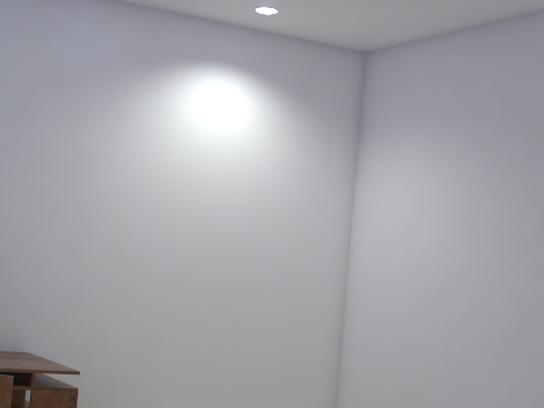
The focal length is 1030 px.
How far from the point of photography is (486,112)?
17.7 ft

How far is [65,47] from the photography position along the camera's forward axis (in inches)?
210

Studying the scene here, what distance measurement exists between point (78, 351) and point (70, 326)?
14cm

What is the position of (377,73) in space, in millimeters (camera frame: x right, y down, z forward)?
(617, -772, 6223)

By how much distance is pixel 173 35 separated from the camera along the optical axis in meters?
5.67

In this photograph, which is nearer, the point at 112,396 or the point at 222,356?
the point at 112,396

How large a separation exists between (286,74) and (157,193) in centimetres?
109

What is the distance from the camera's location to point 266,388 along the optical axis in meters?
5.95

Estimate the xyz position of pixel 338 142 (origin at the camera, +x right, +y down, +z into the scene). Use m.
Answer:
(0.39, -0.37, 6.23)

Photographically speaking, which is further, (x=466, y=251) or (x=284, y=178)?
(x=284, y=178)

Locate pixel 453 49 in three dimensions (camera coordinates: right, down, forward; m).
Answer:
(0.97, -0.83, 5.66)

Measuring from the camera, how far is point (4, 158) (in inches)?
203

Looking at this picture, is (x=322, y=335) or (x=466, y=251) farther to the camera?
(x=322, y=335)

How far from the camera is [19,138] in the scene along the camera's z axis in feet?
17.0

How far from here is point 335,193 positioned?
6.22m

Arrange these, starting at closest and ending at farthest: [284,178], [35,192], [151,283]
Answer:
1. [35,192]
2. [151,283]
3. [284,178]

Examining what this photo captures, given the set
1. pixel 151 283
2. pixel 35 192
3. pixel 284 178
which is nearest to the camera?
pixel 35 192

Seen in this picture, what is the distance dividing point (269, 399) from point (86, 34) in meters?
2.31

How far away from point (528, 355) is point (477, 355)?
13.3 inches

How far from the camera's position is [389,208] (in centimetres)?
598

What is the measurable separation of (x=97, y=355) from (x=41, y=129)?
1.23 meters

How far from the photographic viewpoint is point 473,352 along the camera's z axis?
528cm

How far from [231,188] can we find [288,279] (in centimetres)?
65
